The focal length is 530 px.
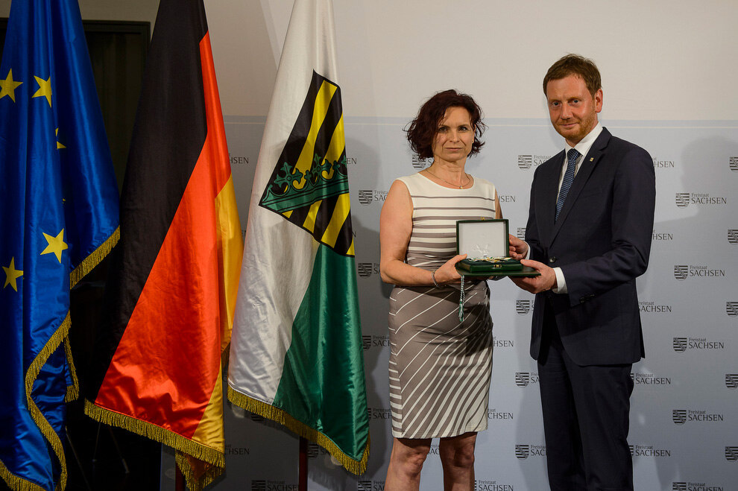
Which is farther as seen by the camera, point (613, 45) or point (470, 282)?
point (613, 45)

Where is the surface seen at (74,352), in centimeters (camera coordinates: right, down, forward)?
(-209, 76, 376)

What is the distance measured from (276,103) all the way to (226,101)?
0.76 m

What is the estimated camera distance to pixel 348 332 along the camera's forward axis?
221 centimetres

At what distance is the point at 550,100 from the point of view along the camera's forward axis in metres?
2.06

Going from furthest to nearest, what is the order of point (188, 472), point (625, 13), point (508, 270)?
point (625, 13), point (188, 472), point (508, 270)

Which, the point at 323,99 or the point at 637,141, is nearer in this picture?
the point at 323,99

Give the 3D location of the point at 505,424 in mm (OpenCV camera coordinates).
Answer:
(749, 985, 2918)

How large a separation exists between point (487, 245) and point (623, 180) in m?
0.51

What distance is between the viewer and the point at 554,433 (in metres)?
2.03

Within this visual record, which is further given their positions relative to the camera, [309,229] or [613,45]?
[613,45]

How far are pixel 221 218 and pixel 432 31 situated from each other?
1554 mm

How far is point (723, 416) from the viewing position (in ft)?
9.52

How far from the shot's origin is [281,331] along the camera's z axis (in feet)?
6.97

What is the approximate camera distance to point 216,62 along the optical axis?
2.81 meters

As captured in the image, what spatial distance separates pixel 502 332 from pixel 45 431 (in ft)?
7.14

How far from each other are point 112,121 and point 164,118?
5.73ft

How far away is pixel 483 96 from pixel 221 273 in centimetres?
169

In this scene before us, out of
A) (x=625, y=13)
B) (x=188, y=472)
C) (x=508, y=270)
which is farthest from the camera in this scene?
(x=625, y=13)

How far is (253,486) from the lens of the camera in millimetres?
2863

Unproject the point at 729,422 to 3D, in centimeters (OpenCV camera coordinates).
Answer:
(197, 97, 290)

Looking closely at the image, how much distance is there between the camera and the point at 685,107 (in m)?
2.90

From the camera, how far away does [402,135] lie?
114 inches
